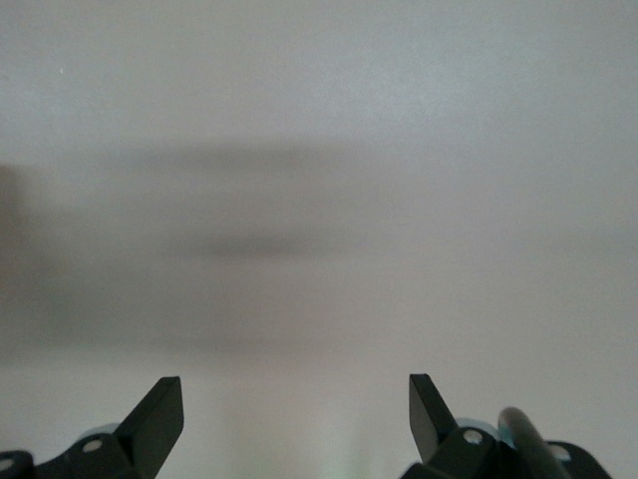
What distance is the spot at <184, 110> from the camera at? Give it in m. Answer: 0.449m
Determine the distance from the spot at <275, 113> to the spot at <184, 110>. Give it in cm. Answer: 10.7cm
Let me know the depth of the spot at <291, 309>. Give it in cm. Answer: 52.2cm
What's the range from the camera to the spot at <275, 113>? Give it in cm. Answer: 44.5cm
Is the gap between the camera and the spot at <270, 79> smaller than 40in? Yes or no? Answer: yes
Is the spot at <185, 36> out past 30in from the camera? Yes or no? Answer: no
